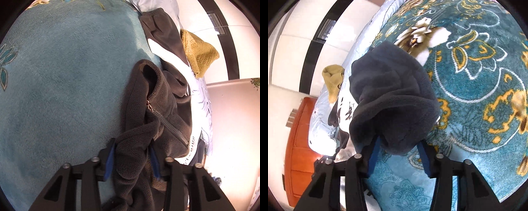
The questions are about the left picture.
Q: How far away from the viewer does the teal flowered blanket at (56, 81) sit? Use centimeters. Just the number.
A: 7.5
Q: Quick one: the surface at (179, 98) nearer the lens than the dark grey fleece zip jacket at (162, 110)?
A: nope
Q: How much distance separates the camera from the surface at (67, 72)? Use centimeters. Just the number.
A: 8.3
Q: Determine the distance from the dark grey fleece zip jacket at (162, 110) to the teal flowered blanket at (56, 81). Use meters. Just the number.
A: 0.150
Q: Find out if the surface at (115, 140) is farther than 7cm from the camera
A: yep
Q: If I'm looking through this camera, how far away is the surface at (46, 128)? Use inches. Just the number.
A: 2.6
